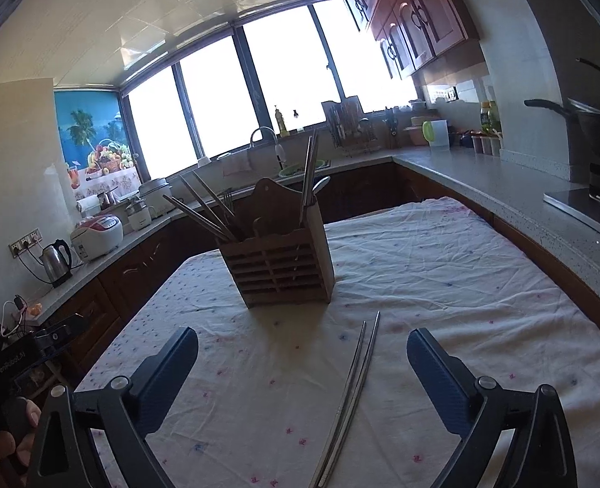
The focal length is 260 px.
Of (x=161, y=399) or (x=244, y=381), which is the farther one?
(x=244, y=381)

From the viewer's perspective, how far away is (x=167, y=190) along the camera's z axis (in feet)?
6.063

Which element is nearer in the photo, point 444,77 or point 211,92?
point 444,77

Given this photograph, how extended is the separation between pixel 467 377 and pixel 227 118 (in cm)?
230.7

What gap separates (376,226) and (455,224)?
179mm

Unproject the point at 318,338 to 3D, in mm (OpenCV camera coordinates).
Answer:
(23, 114, 296)

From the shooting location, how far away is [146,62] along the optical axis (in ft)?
5.474

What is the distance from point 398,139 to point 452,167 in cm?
97.3

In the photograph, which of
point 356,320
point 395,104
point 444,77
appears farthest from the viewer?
point 395,104

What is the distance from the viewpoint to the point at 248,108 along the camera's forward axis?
1.910 m

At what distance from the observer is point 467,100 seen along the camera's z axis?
3.468 feet

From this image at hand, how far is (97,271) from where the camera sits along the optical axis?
0.917 m

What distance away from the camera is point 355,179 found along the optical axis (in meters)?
1.328

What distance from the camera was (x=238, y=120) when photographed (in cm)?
196.0

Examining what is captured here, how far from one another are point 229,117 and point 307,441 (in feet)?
7.432

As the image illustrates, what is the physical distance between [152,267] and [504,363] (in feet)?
5.093

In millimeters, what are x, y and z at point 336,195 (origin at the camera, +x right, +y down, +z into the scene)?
(197, -264, 1379)

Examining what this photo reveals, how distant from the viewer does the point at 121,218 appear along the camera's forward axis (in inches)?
62.93

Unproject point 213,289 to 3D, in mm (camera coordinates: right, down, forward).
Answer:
(-177, 92, 498)

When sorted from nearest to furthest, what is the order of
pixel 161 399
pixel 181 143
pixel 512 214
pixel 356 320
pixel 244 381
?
pixel 161 399
pixel 244 381
pixel 356 320
pixel 512 214
pixel 181 143

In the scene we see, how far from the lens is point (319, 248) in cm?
34.3

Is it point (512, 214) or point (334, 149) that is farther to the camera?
point (334, 149)

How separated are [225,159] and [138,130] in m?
1.154
